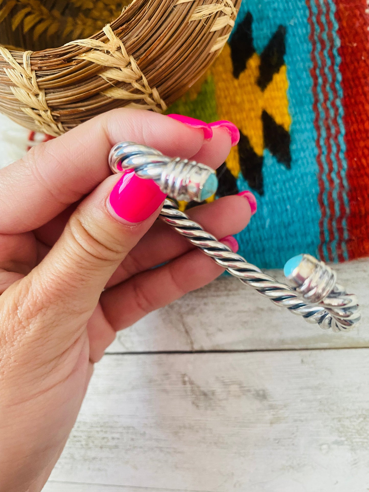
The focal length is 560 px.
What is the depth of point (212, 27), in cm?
14.0
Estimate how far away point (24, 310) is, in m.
0.131
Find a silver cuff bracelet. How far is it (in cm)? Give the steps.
Position in the image: (297, 269)
Endpoints: (114, 145), (350, 328)
Size in the image = sqrt((350 - 114)^2 + (328 - 145)^2) = 299 px
Actual size ≈ 6.3 cm
Depth = focal length * actual size / size in the image = 560 * 6.3 / 299 = 11.8 cm
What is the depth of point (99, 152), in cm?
13.6
